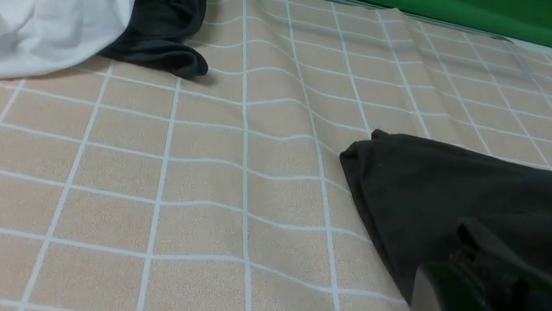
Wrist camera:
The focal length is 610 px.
- estimated depth of the spot at pixel (x=418, y=9): 0.655 meters
- the spot at pixel (x=362, y=223) depth (from camera): 0.354 meters
- the spot at pixel (x=388, y=49) depth from viewpoint: 0.563 meters
